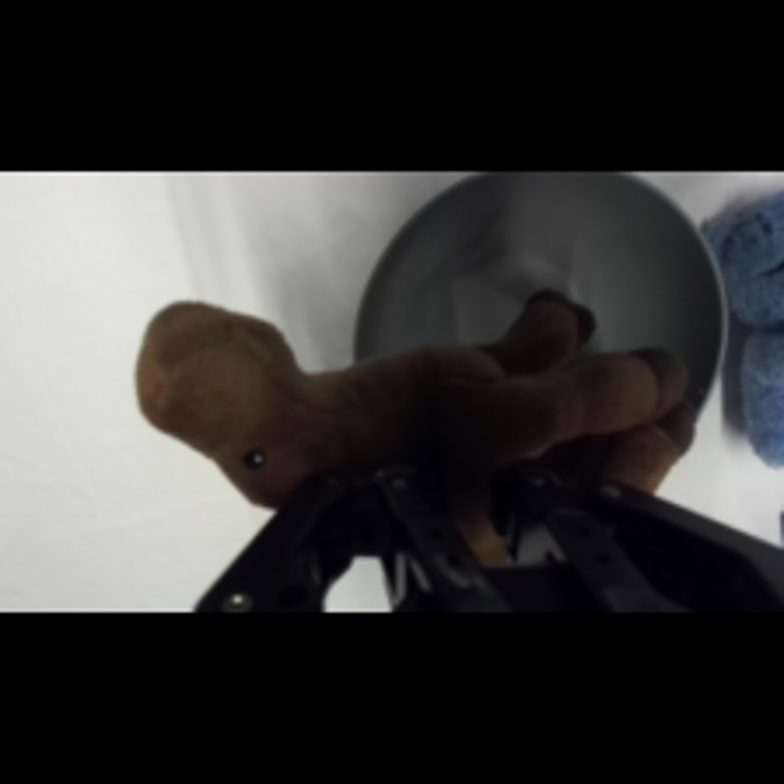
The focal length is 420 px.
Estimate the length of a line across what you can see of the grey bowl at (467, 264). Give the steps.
Real span: about 15.2 cm
Edge pixels: (386, 252), (722, 298)
Span in pixels = sqrt((722 - 386)^2 + (298 - 252)^2) = 339 px
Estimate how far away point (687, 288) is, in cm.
19.8
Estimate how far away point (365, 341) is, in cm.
20.8
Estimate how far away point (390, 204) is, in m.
0.242
